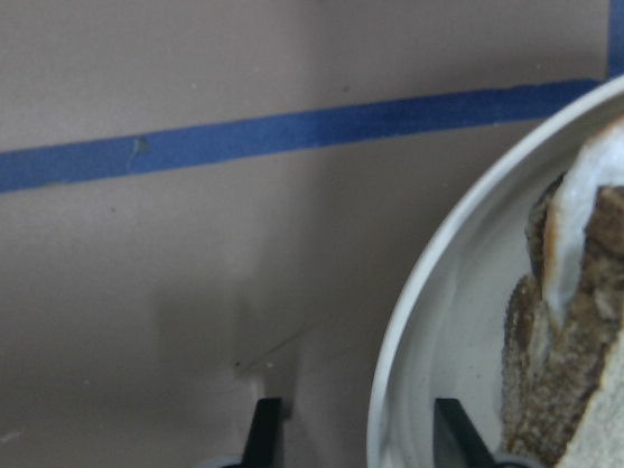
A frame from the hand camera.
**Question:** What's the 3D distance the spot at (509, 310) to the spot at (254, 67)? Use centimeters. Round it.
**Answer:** 10 centimeters

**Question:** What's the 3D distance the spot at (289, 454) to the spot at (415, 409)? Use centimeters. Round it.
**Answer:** 4 centimeters

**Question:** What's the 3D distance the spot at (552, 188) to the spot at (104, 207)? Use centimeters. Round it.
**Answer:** 12 centimeters

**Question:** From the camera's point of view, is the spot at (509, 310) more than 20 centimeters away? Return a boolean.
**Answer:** False

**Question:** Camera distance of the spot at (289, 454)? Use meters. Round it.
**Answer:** 0.17 meters

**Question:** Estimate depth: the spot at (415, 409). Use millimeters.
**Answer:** 158 millimeters

